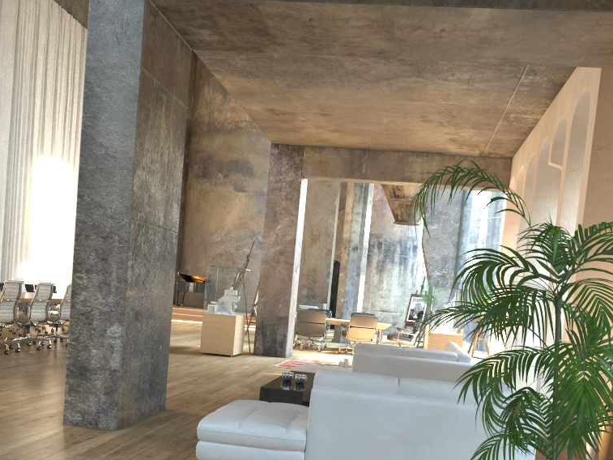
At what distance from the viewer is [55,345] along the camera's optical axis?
37.6 feet

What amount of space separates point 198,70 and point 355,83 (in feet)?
68.2

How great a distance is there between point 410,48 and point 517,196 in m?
3.35

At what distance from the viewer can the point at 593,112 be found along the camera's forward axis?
6915 millimetres

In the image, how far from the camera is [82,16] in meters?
23.2

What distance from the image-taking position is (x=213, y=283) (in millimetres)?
39430

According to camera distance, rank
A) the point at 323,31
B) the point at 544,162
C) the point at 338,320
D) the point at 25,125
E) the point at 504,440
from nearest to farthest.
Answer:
1. the point at 504,440
2. the point at 323,31
3. the point at 544,162
4. the point at 338,320
5. the point at 25,125

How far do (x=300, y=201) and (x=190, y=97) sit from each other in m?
17.6

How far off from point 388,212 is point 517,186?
14.6 m

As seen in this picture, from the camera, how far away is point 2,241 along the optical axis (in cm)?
1877

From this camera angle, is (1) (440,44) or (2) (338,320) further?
(2) (338,320)

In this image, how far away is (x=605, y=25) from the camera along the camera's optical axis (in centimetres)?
537

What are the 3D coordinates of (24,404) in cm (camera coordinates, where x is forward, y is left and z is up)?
(608, 248, -152)

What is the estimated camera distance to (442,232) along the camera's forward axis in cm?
1913

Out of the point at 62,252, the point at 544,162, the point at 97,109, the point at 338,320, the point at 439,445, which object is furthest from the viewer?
the point at 62,252

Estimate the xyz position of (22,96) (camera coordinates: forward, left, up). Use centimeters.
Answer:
(1957, 745, 342)

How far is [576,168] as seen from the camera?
25.7ft

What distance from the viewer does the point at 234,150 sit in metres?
27.4

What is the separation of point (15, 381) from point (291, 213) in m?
6.75

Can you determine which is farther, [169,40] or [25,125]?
[25,125]

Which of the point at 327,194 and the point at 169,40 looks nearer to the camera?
the point at 169,40

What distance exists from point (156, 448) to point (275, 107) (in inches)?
268

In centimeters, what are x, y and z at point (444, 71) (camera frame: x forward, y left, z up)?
(856, -158, 177)
